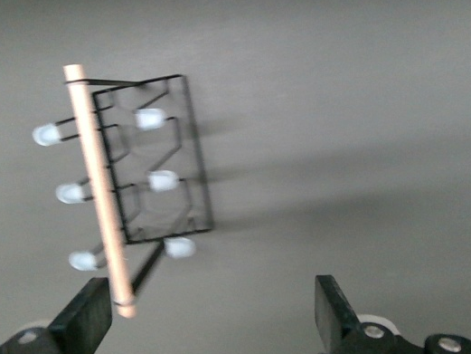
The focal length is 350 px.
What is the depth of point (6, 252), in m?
0.545
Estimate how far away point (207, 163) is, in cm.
49.7
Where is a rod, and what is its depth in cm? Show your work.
Location: (98, 181)
Opposite edges: (73, 64), (128, 318)
Span in pixels = sqrt((128 - 73)**2 + (318 - 64)**2) = 260 px
Real span ~ 25.1 cm
Depth = focal length * real span / span in pixels = 350 * 25.1 / 260 = 33.8 cm
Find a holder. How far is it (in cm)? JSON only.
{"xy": [202, 183], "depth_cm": 50.3}
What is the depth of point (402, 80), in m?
0.459
